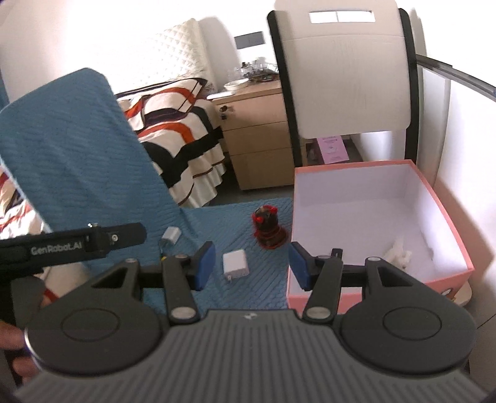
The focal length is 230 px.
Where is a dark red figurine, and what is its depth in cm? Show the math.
Pixel: (269, 228)
Opposite edges: (259, 207), (276, 248)
Size in pixels = sqrt((276 - 259)**2 + (248 - 207)**2) = 44 px
Physical size ~ 10.2 cm
Distance = focal length * physical size / size in pixels = 230 * 10.2 / 44 = 53.3 cm
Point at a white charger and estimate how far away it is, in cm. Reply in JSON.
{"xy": [236, 262], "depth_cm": 47.6}
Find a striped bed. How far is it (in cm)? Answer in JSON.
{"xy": [183, 136], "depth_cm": 91.8}
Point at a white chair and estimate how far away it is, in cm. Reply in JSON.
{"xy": [350, 74], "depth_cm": 43.1}
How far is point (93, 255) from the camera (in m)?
0.130
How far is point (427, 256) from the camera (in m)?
0.375
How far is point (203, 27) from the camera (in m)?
1.157
